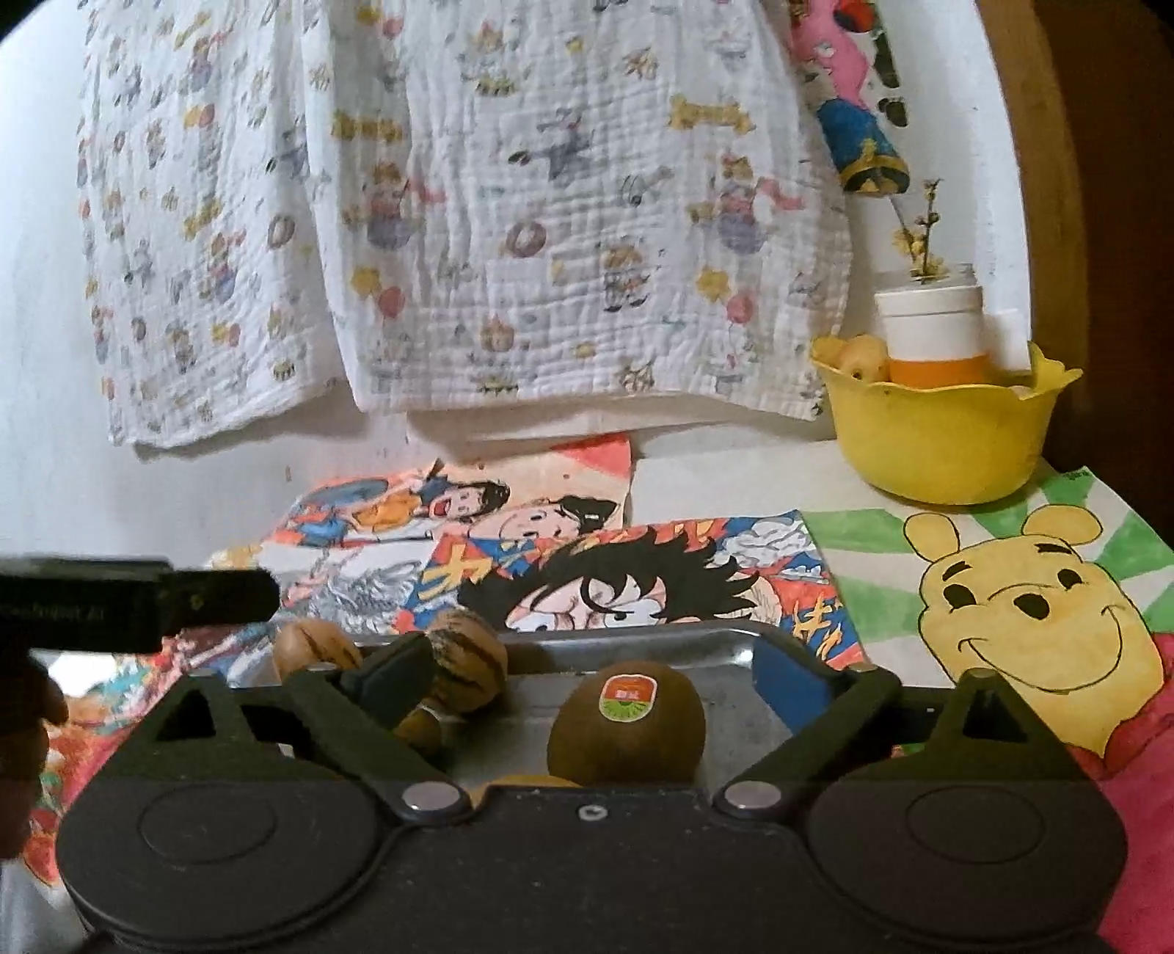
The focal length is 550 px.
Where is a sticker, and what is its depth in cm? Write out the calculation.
Location: (629, 693)
Edge pixels: (599, 698), (654, 698)
Apparent size = 654 - 599 = 55 px
Actual size ≈ 1.8 cm
Depth = focal length * actual size / apparent size = 550 * 1.8 / 55 = 18.0 cm
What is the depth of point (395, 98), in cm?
38.1
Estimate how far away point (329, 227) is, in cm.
40.3
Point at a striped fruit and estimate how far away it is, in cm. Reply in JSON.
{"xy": [470, 657], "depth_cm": 23.2}
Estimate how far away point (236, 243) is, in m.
0.471
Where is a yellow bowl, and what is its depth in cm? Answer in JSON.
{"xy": [960, 445], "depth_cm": 28.8}
